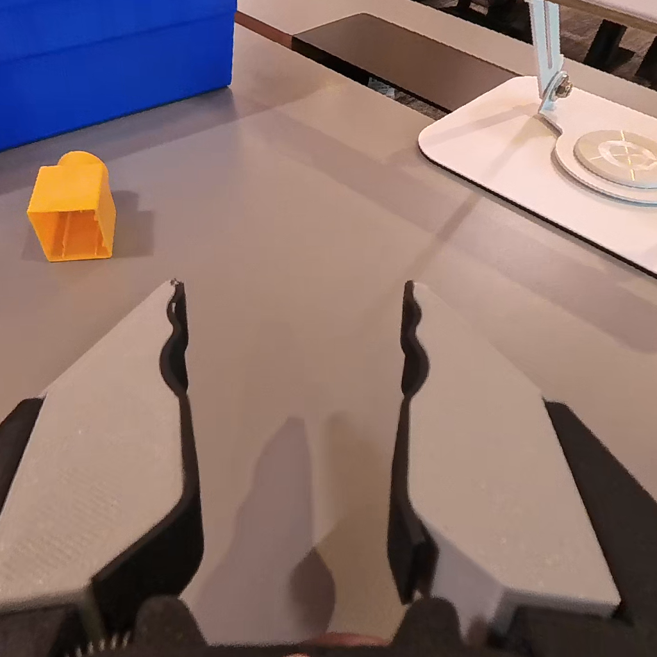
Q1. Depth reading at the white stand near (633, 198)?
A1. 0.32m.

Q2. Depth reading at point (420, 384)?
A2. 0.10m.

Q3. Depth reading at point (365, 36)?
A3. 0.47m.

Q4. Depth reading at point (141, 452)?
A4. 0.08m.

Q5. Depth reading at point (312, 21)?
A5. 0.48m.

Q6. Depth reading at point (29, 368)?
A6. 0.21m.

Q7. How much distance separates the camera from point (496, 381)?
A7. 0.10m.

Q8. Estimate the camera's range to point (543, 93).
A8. 0.37m.

